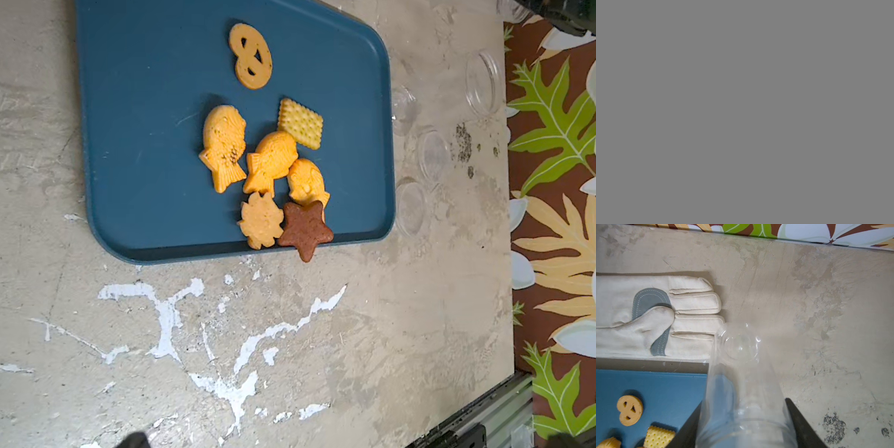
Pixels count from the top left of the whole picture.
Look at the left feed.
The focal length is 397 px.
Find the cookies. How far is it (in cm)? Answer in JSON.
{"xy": [271, 159], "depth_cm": 33.7}
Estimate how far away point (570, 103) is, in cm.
70.7
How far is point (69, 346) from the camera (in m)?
0.25
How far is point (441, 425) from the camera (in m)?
0.55
